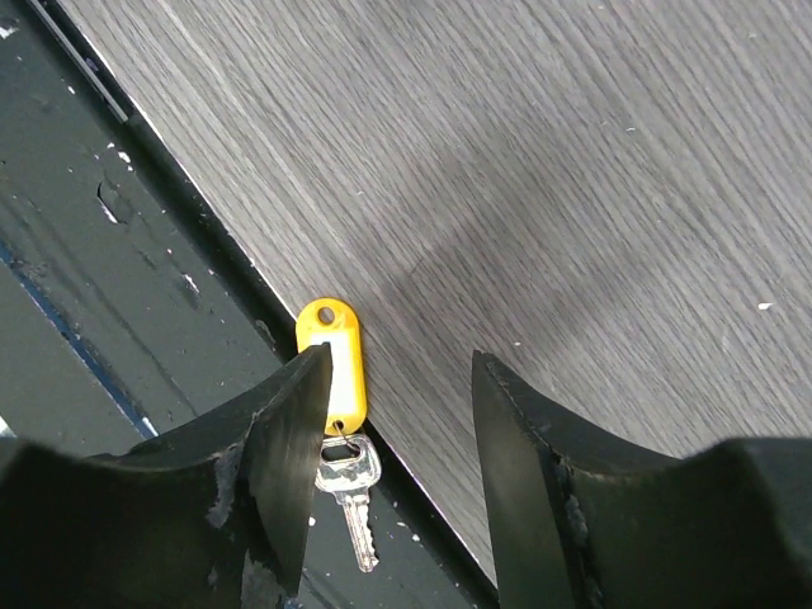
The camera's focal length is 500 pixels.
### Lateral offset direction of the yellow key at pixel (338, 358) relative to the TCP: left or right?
Left

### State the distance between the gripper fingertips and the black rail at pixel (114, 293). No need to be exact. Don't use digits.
Eleven centimetres

